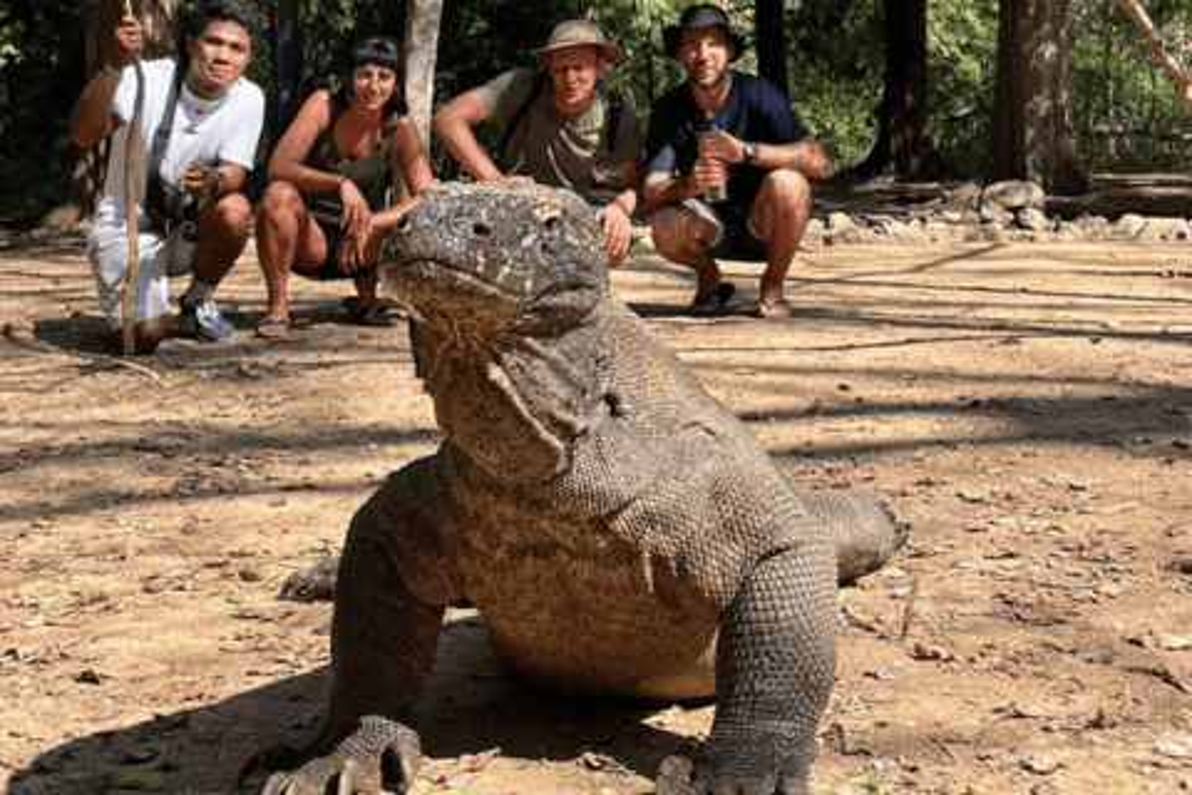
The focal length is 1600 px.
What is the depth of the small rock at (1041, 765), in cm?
289.5
